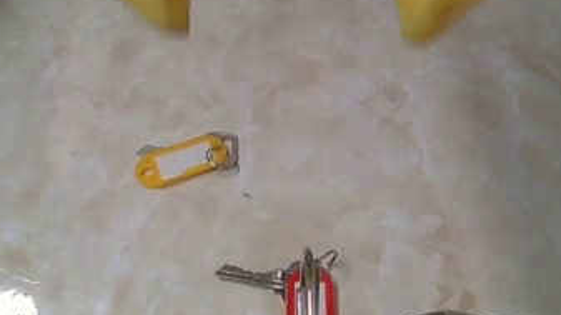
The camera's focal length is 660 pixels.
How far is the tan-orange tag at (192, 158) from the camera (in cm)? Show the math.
Real span ~ 5.4 cm
Edges: (136, 172), (236, 148)
Span in pixels = sqrt((236 - 136)**2 + (172 - 148)**2) = 103 px
Depth = focal length * real span / span in pixels = 660 * 5.4 / 103 = 34.6 cm
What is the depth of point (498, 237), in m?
0.329
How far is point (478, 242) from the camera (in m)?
0.326
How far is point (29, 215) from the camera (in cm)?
32.4
